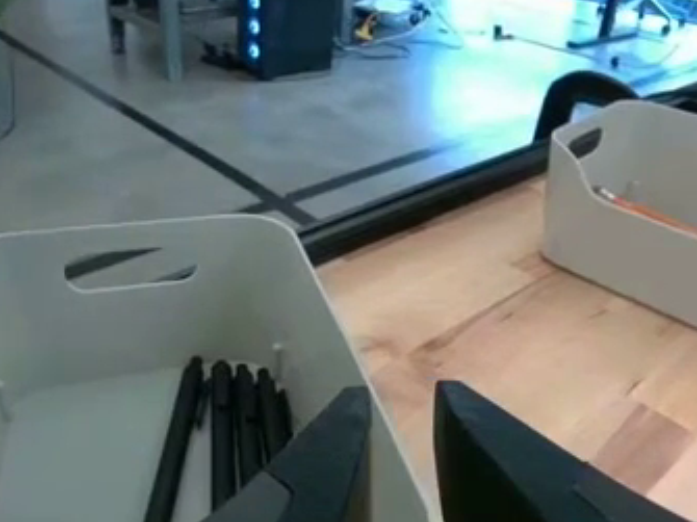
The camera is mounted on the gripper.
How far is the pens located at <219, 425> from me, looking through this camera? 0.291 meters.
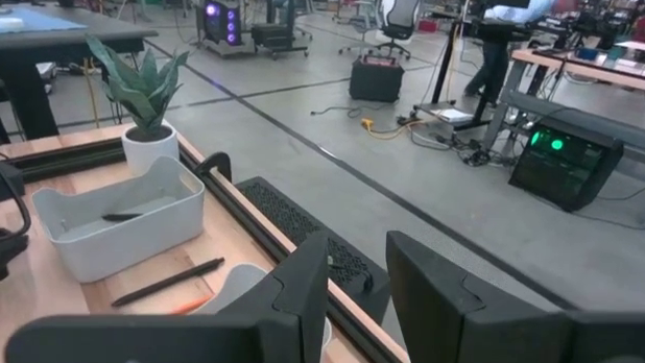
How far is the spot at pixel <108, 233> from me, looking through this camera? 0.412 meters.
